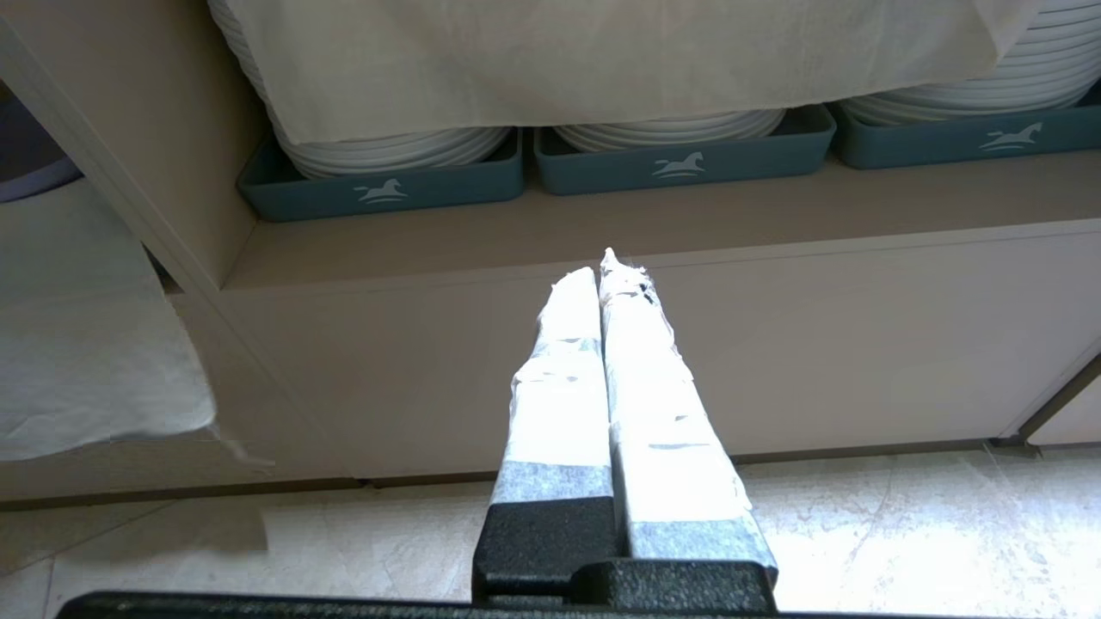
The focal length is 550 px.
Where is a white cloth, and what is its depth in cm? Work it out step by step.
Position in the image: (380, 67)
Edge pixels: (260, 71), (984, 71)
Size in the image = 984 − 260 = 724 px
Actual size ≈ 53.1 cm
Distance = focal length × actual size ÷ size in the image = 550 × 53.1 ÷ 724 = 40.3 cm
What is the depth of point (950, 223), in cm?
42.5
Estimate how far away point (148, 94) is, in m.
0.398
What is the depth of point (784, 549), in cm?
64.2
